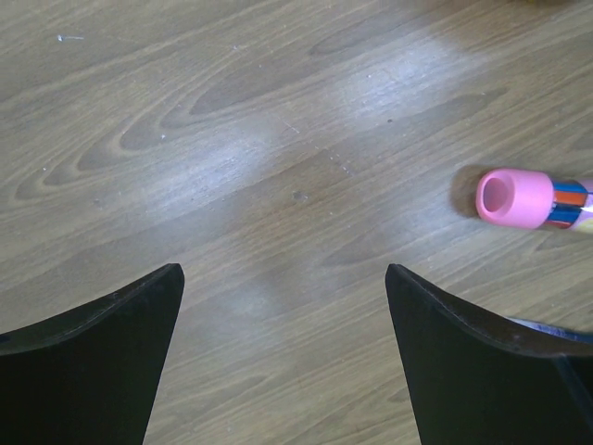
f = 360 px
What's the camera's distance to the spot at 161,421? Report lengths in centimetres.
I'd say 30.2 centimetres.

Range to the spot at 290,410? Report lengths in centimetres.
The depth is 30.7 centimetres.

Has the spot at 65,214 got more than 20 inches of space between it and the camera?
no

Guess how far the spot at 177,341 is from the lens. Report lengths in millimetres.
The camera is 291 millimetres from the spot at 177,341.

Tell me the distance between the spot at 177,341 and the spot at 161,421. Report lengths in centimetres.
7.4 centimetres

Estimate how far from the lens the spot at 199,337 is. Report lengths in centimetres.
About 29.2 centimetres from the camera.

